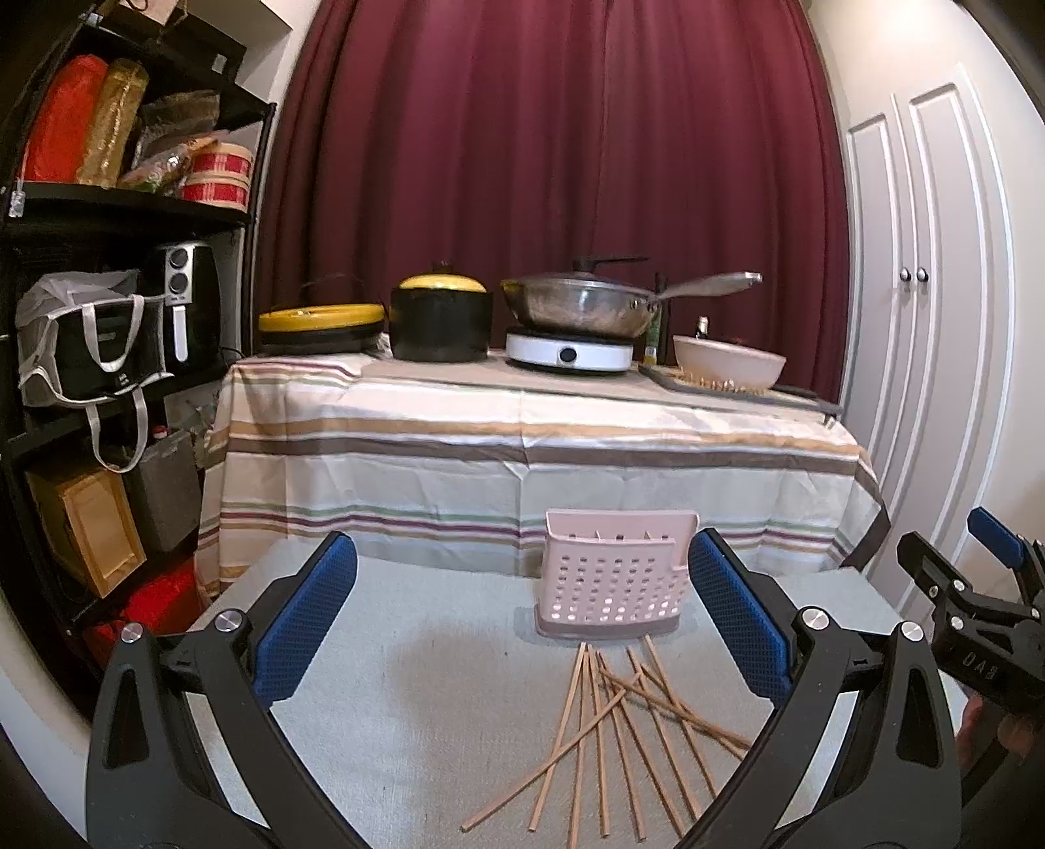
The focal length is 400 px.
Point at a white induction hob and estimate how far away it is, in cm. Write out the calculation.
Location: (535, 349)
Edge pixels: (505, 345), (631, 361)
Apparent span = √((631 - 505)² + (361 - 345)²) = 127 px
Physical span ≈ 24.2 cm
Depth = focal length × physical span / apparent span = 400 × 24.2 / 127 = 76.2 cm
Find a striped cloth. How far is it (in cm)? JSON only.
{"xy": [444, 475], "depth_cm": 62.7}
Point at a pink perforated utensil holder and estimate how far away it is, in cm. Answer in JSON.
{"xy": [614, 573], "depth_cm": 41.3}
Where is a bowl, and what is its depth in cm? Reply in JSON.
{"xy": [752, 369], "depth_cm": 63.0}
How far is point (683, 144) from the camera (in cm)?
89.6
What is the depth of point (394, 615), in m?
0.447
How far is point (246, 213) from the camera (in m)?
0.777
